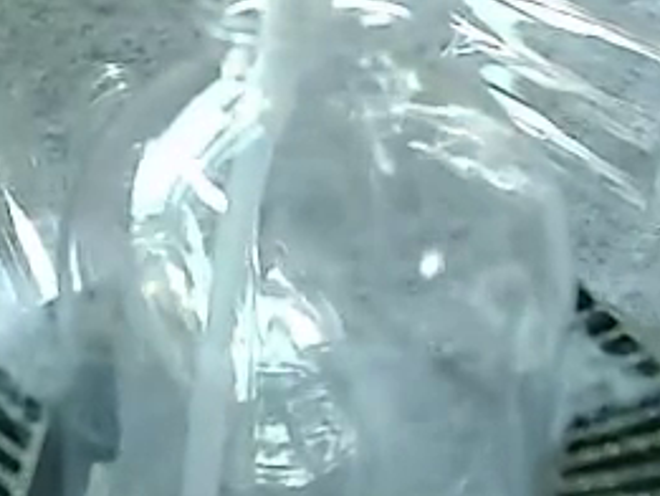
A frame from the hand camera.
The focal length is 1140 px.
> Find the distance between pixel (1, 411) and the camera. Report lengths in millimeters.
99 mm
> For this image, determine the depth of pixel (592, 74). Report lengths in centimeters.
31.1 cm
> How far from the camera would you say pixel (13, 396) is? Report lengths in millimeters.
99 mm
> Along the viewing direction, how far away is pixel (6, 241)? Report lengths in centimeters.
27.3 cm
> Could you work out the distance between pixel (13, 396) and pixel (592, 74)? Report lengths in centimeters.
24.0 cm
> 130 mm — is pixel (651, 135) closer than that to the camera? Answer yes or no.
no
